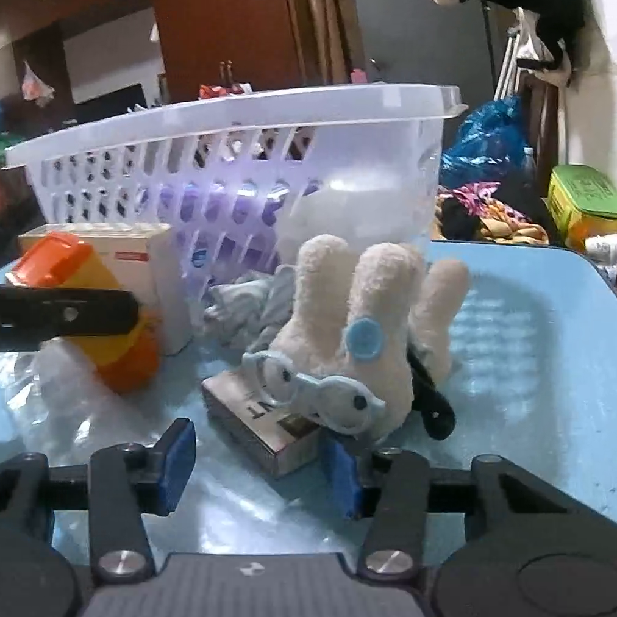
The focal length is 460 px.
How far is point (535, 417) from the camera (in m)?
0.161
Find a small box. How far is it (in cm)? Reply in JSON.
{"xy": [280, 440], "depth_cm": 15.0}
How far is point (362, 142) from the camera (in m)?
0.173
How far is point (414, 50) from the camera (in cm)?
206.9
